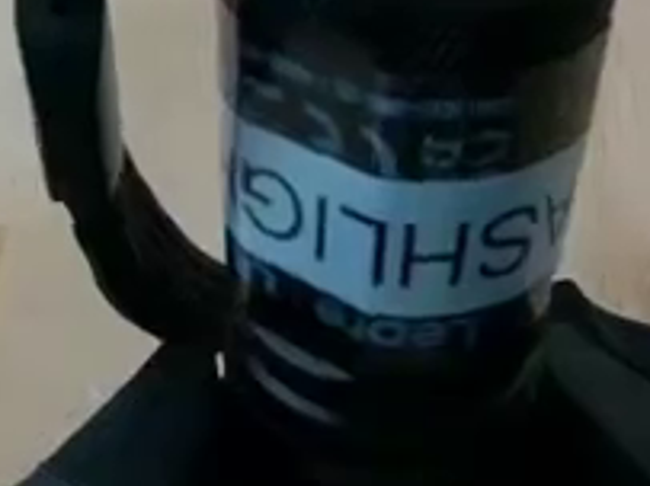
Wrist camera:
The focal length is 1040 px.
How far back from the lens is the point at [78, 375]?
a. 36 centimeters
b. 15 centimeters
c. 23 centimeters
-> b
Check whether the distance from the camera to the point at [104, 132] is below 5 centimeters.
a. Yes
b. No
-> b
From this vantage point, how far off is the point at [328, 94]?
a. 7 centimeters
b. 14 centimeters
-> a
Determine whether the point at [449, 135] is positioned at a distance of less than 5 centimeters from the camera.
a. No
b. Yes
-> a
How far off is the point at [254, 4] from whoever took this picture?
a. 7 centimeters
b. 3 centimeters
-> a
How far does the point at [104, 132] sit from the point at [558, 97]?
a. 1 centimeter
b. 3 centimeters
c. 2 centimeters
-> b
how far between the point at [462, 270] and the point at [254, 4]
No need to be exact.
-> 2 centimeters
